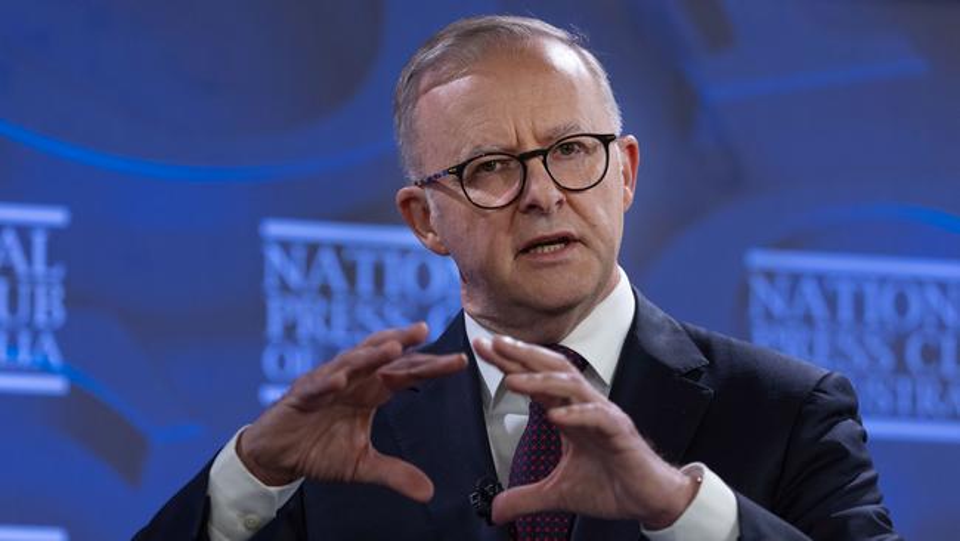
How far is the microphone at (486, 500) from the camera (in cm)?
447.3
